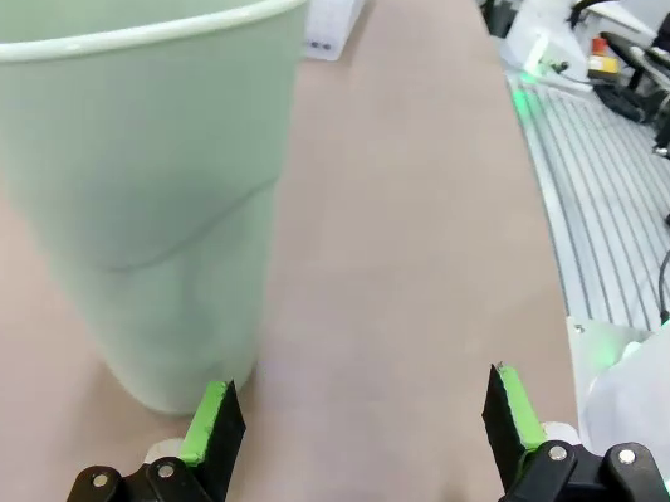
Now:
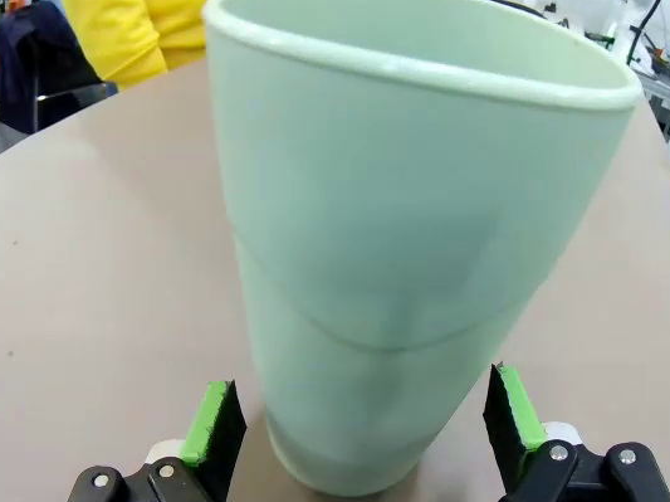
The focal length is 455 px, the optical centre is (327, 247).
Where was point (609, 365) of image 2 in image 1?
[407, 242]
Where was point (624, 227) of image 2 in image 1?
[429, 117]
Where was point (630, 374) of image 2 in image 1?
[431, 247]
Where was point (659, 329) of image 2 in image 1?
[464, 204]
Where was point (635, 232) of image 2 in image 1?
[442, 120]
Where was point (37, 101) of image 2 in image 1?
out of view
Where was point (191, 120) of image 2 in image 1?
hidden
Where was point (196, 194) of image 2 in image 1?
hidden
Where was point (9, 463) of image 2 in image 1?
out of view
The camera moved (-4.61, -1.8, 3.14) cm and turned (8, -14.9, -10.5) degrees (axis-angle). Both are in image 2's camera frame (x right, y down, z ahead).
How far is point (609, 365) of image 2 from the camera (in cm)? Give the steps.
Match in image 1: (407, 242)
Lens distortion: too large to triangulate
Depth by eye ≈ 21.6 cm
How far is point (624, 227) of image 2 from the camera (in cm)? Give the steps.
Match in image 1: (429, 117)
Lens distortion: too large to triangulate
Depth by eye ≈ 32.1 cm
